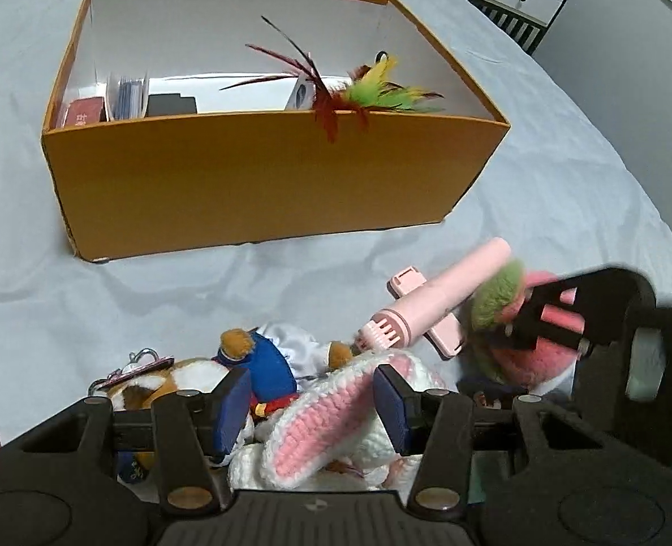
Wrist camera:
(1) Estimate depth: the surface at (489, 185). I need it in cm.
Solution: 41.9 centimetres
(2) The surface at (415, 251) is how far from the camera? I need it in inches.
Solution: 13.2 inches
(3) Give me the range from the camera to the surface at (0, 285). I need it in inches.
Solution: 8.2 inches
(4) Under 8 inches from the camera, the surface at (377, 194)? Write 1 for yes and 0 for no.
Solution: 0
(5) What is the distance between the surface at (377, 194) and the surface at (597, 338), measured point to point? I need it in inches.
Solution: 6.7 inches
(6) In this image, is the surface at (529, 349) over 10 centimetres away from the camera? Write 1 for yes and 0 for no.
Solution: 1
